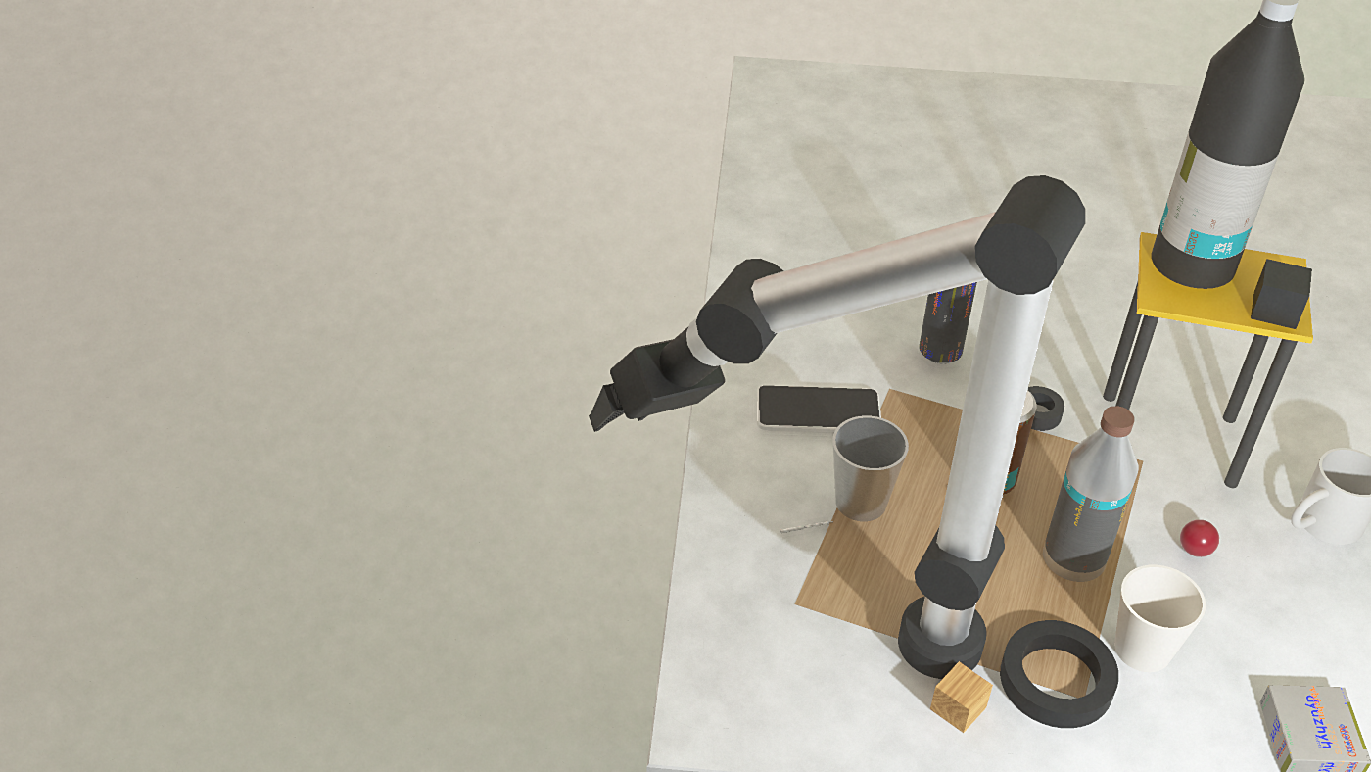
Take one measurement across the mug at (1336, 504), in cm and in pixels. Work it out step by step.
True size ≈ 10.5 cm
Endpoints: (1320, 539), (1363, 452)
Size in pixels = √((1363 - 1320)² + (539 - 452)²) = 97 px
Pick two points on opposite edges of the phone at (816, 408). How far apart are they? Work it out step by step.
True size ≈ 14.2 cm
Endpoints: (757, 407), (880, 411)
Size in pixels = √((880 - 757)² + (411 - 407)²) = 123 px
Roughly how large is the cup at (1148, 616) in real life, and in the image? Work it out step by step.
True size ≈ 10.4 cm
Endpoints: (1119, 658), (1181, 572)
Size in pixels = √((1181 - 1119)² + (658 - 572)²) = 106 px
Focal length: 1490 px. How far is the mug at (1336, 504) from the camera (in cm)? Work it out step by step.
Depth = focal length · true size / size in pixels = 1490 · 10.5 / 97 = 161.3 cm
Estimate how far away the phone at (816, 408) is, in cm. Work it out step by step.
Depth = focal length · true size / size in pixels = 1490 · 14.2 / 123 = 172.0 cm
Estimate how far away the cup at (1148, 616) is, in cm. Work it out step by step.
Depth = focal length · true size / size in pixels = 1490 · 10.4 / 106 = 146.2 cm
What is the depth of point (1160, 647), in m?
1.438
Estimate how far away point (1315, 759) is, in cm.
137.6
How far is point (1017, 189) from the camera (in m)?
1.136
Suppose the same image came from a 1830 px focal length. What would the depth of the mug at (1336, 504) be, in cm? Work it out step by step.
Depth = focal length · true size / size in pixels = 1830 · 10.5 / 97 = 198.1 cm
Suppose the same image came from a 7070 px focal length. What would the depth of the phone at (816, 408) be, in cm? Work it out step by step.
Depth = focal length · true size / size in pixels = 7070 · 14.2 / 123 = 816.2 cm
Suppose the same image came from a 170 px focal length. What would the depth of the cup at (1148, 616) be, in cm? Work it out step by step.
Depth = focal length · true size / size in pixels = 170 · 10.4 / 106 = 16.7 cm
